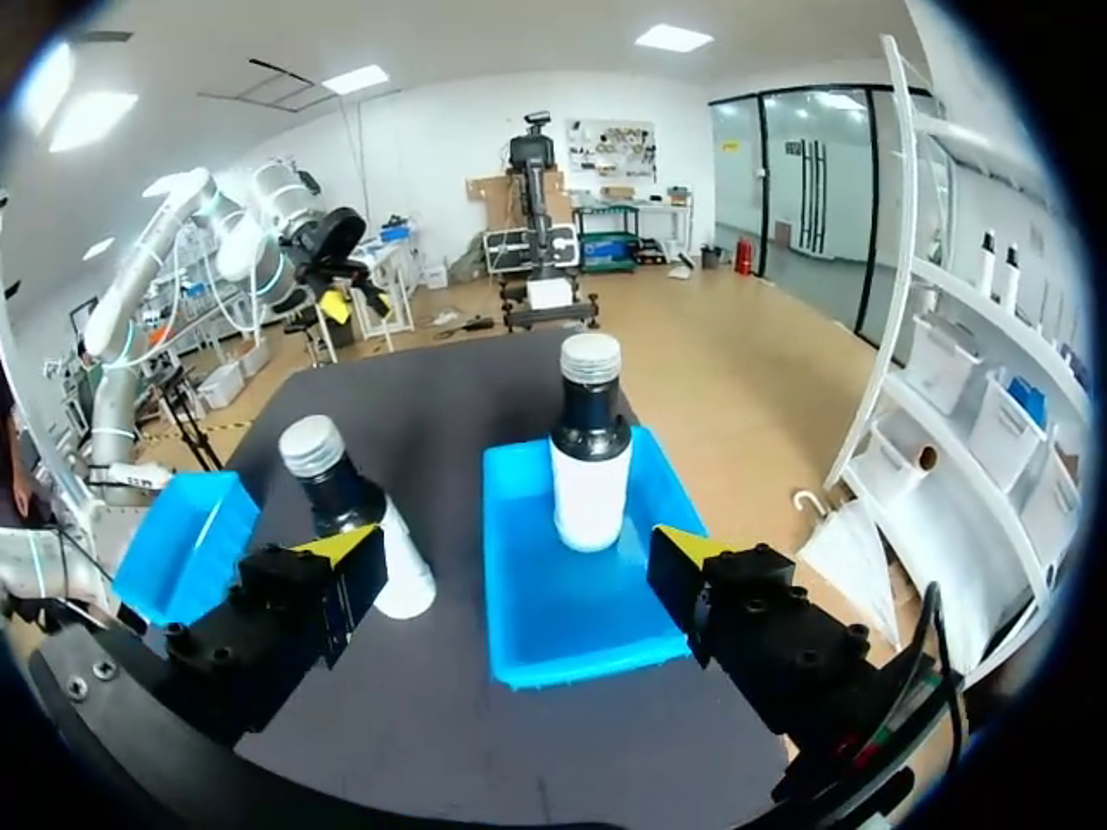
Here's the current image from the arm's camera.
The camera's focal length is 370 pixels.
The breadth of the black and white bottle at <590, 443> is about 5.9 centimeters.
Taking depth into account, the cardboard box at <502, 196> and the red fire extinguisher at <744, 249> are 280.3 centimeters apart.
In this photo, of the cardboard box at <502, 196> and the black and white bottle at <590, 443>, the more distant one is the cardboard box.
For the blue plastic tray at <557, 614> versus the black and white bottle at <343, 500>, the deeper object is the blue plastic tray.
